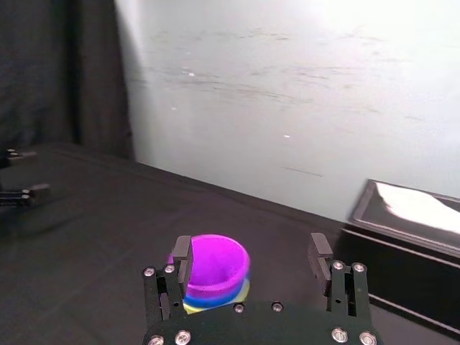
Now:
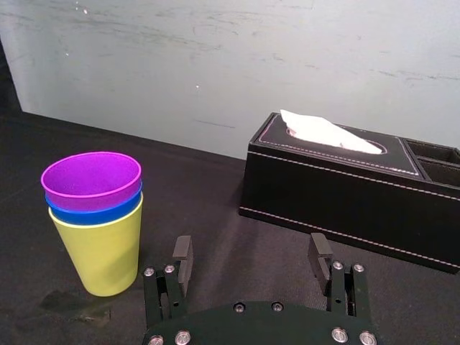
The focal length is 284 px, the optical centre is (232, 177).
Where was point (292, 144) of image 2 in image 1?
[392, 226]
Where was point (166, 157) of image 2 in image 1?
[259, 215]
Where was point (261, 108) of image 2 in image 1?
[352, 158]
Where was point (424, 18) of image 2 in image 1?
out of view
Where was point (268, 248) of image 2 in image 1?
hidden
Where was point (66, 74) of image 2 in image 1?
[172, 125]
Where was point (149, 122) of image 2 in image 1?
[240, 167]
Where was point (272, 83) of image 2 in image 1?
[365, 134]
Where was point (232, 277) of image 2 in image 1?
out of view
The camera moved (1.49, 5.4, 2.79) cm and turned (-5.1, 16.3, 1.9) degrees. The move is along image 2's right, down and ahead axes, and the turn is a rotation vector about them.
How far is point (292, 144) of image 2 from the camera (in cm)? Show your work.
Same point in image 1: (392, 226)
Lens distortion: small
With the camera's turn undone = (392, 226) rotated by (5.1, -16.3, -1.9) degrees = (298, 193)
Disparity in y = 193 − 144 = 49 px
Pixels from centre = 193 − 177 = 16 px
Depth = (focal length × move down − pixels from centre × move ahead) / disparity = (284 × 5.4 − 16 × 2.79) / 49 = (1533.6 − 44.64) / 49 = 1488.96 / 49 = 30.4 cm
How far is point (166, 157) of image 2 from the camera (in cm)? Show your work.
Same point in image 1: (259, 215)
Lens distortion: small
With the camera's turn undone = (259, 215) rotated by (5.1, -16.3, -1.9) degrees = (178, 190)
Disparity in y = 190 − 157 = 33 px
Pixels from centre = 190 − 177 = 13 px
Depth = (focal length × move down − pixels from centre × move ahead) / disparity = (284 × 5.4 − 13 × 2.79) / 33 = (1533.6 − 36.27) / 33 = 1497.33 / 33 = 45.4 cm
